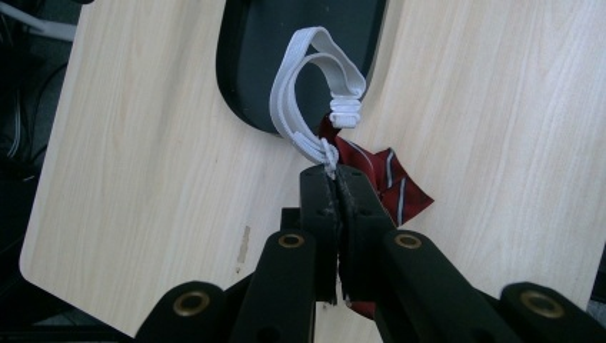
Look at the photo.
Input: checking depth order, the spot at x=239, y=140 or the spot at x=105, y=120 nearer the camera?
Output: the spot at x=239, y=140
Input: What's farther from the viewpoint: the spot at x=187, y=279 or the spot at x=572, y=277?
Output: the spot at x=187, y=279
Input: Give me the direct distance from the spot at x=289, y=17 to the spot at x=105, y=120.
Output: 10.3 inches
Input: Estimate how far from the lens the spot at x=515, y=17 is.
Output: 10.2 inches
Input: distance camera the spot at x=468, y=167
Output: 10.4 inches
Input: depth from camera for the spot at x=289, y=17
Output: 12.4 inches
Input: I'm wondering how far the spot at x=239, y=140 is from the spot at x=468, y=167.
Output: 8.7 inches
Input: How distant is the spot at x=515, y=17 from the spot at x=572, y=277?
Output: 8.4 inches
